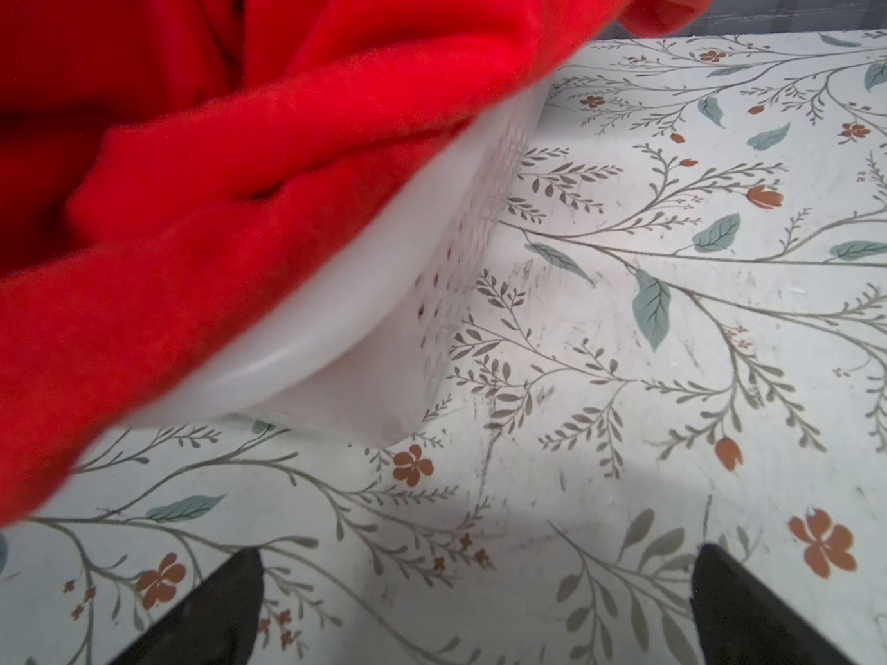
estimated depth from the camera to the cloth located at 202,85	65 mm.
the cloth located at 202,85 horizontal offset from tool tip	40 mm left.
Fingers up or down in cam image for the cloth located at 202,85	Up.
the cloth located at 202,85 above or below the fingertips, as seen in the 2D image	Above.
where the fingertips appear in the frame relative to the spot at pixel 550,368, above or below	Below.
